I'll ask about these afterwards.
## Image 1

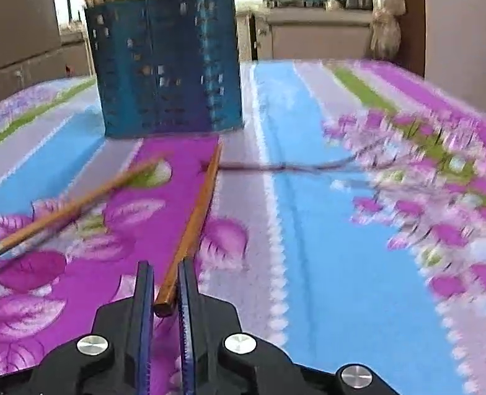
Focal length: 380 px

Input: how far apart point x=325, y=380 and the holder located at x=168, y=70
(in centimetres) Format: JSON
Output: {"value_cm": 31.4}
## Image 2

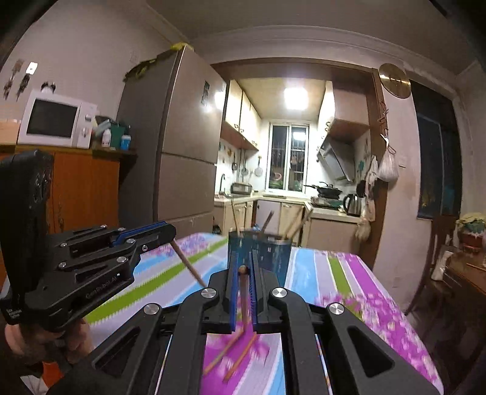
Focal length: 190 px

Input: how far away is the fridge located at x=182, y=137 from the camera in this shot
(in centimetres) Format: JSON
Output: {"value_cm": 95.0}
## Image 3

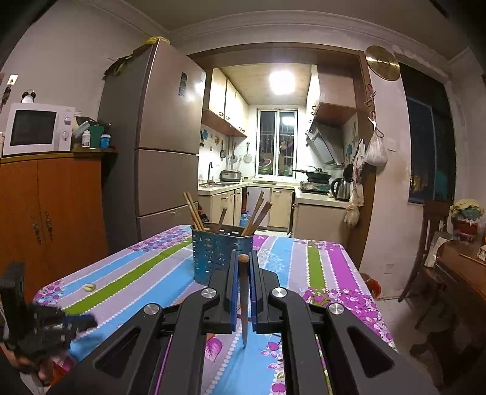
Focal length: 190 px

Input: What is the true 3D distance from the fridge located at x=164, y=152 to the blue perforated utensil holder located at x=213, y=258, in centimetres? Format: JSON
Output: {"value_cm": 79.9}
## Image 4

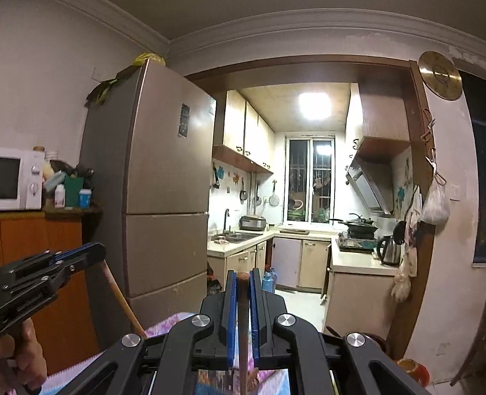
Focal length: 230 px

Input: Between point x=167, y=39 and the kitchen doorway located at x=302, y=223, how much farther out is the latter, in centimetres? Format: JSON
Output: {"value_cm": 187.1}
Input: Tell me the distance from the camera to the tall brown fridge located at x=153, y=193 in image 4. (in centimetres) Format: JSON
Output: {"value_cm": 92.1}
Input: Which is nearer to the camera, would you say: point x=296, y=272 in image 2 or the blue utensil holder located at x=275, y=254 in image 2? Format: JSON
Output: {"value": "blue utensil holder located at x=275, y=254 in image 2"}
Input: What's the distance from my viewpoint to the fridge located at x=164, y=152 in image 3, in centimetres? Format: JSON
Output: {"value_cm": 96.8}
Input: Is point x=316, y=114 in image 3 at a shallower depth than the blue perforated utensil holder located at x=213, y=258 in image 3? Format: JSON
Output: {"value": false}
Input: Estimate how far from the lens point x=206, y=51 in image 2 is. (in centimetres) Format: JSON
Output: {"value_cm": 140.5}
